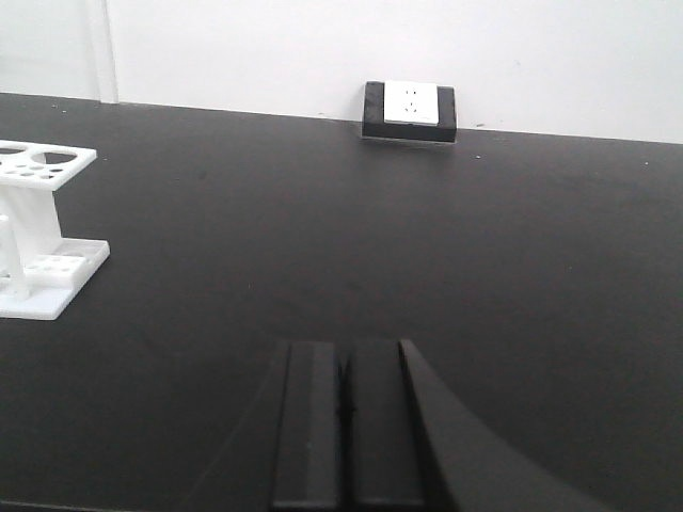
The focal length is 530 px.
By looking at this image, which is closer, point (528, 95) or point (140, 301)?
point (140, 301)

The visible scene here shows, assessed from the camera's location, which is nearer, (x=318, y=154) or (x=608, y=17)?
(x=318, y=154)

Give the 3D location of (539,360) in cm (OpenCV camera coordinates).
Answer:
(14.1, 8.7, 37.7)

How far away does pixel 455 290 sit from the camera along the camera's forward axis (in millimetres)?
446

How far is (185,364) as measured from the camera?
343mm

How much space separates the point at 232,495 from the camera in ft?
0.225

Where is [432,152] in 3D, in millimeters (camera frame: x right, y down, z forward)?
(130, -123, 752)

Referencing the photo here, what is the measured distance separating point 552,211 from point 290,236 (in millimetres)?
305

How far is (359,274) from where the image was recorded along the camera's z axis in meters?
0.455

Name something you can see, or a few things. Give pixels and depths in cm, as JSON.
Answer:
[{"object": "wall socket", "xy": [411, 107], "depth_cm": 82.0}]

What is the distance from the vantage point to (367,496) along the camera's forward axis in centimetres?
7.2

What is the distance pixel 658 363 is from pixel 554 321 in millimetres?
74

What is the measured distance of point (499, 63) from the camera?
86.8cm

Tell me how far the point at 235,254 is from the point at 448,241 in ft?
0.682

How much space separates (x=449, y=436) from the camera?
0.259 feet

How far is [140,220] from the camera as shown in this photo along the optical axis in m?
0.510

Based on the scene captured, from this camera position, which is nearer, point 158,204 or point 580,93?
point 158,204

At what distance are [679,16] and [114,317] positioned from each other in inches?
35.84
